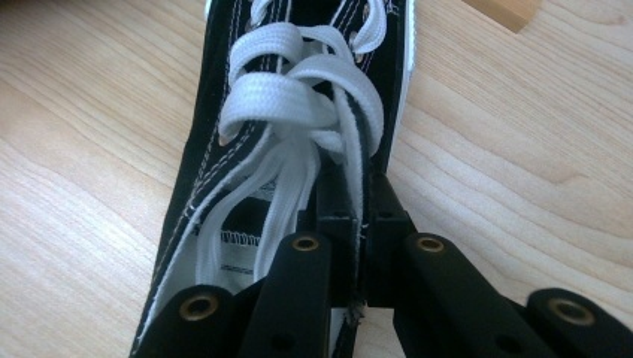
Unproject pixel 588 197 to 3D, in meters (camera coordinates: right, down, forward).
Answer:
(0.136, 0.009, 0.159)

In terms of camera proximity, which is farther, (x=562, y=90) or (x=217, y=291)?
(x=562, y=90)

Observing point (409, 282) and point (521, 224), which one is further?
point (521, 224)

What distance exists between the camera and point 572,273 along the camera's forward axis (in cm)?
15.2

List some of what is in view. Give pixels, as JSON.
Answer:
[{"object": "white laces", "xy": [299, 105]}]

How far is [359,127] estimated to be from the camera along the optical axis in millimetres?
97

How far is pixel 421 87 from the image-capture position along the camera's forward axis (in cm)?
16.4

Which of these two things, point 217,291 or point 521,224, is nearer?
point 217,291

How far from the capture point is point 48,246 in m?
0.139

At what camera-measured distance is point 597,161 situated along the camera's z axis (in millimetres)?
163

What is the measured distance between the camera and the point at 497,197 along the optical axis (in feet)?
0.511

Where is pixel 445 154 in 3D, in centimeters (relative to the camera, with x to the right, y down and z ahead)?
(6.4, -1.2, 15.8)

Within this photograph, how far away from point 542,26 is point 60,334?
27.6cm

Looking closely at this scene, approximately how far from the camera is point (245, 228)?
0.117 m

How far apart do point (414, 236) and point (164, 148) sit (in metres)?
0.122

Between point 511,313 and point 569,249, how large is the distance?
135mm

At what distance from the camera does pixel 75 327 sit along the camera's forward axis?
0.134 metres

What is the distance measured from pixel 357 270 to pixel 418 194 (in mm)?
80
